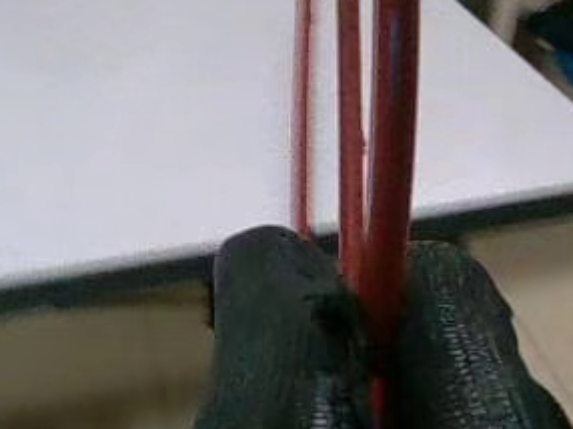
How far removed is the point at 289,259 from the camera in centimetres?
8.0

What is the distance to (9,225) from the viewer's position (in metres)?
0.312

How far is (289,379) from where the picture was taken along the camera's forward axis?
65 mm

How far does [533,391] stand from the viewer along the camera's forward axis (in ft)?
0.223

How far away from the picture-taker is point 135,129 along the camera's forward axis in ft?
1.199

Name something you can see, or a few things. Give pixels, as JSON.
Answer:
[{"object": "red hanger", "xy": [383, 33]}]

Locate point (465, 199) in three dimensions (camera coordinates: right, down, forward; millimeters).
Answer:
(72, -6, 333)

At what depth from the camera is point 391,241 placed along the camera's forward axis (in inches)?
3.00

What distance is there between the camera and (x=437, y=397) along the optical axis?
66 mm

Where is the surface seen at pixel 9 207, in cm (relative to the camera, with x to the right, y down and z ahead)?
(-11.0, -0.3, 32.1)

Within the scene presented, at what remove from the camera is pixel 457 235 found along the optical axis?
0.333 metres
